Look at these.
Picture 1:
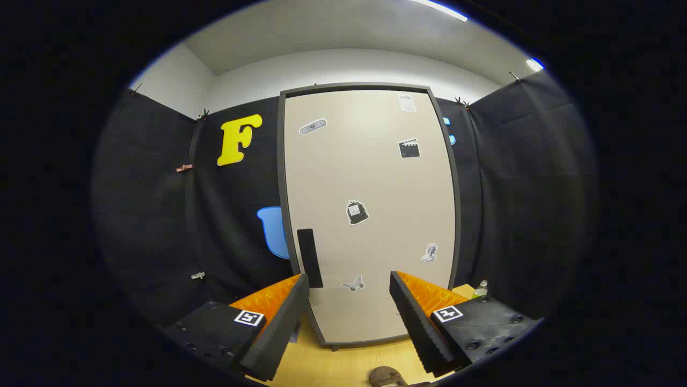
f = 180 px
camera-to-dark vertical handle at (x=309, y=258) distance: 335 mm.
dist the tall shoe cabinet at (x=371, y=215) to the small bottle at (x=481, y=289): 655 mm.
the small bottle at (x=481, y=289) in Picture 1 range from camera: 477 mm.
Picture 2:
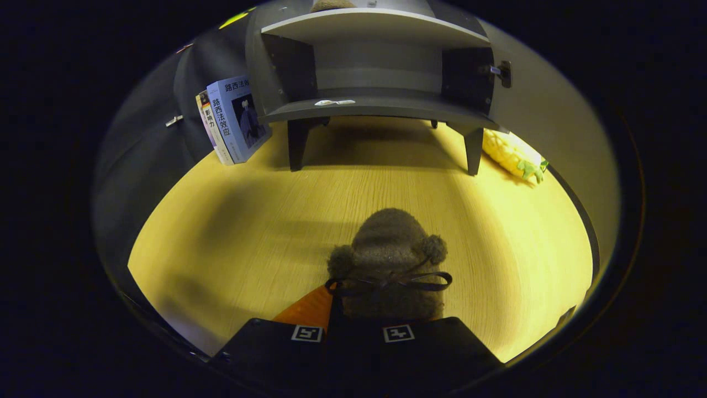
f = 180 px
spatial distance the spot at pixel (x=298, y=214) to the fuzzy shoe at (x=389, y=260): 164 mm.
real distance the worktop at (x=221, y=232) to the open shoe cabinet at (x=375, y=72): 525 mm.
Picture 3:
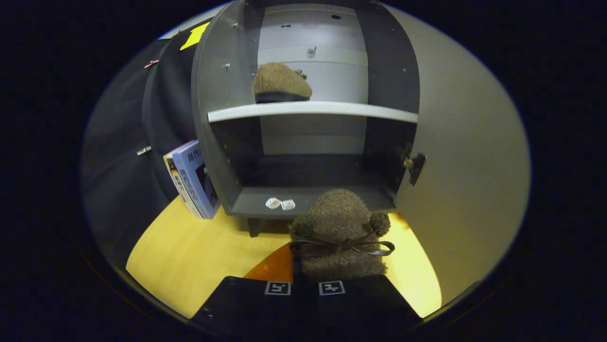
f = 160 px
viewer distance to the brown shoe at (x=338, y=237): 109 mm.
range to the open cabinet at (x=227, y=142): 262 mm.
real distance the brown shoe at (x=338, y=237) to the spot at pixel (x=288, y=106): 186 mm.
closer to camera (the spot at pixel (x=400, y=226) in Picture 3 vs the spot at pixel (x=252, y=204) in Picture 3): The spot at pixel (x=252, y=204) in Picture 3.
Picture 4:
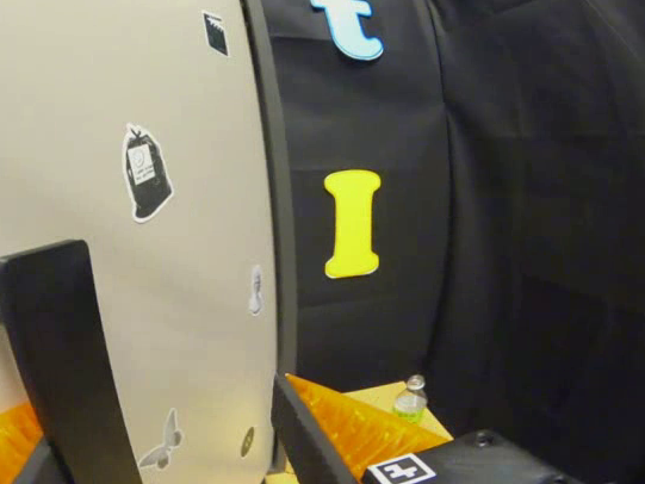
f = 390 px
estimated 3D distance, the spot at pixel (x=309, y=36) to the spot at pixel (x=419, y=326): 1032 mm.
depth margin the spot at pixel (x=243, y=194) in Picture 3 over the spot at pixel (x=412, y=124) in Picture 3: 98 mm.
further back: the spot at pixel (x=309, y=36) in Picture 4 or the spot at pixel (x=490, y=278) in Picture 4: The spot at pixel (x=490, y=278) in Picture 4.
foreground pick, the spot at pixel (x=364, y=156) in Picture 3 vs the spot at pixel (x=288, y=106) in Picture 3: The spot at pixel (x=288, y=106) in Picture 3.
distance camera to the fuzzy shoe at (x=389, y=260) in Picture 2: 116 mm.
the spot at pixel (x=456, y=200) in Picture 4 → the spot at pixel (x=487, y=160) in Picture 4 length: 176 mm.
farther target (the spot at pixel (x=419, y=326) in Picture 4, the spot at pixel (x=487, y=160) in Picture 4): The spot at pixel (x=419, y=326) in Picture 4.
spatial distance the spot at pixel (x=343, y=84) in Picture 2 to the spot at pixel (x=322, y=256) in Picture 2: 467 mm.
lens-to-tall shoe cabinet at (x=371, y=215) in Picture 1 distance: 337 mm.
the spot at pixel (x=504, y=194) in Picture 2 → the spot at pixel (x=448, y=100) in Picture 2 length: 231 mm.
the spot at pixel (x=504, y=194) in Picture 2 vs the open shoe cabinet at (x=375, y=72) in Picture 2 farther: The open shoe cabinet at (x=375, y=72) in Picture 2.
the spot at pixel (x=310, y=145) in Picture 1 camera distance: 335 mm.
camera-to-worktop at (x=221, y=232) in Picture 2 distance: 214 mm.
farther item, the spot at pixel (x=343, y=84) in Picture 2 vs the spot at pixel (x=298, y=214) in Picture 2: The spot at pixel (x=343, y=84) in Picture 2.
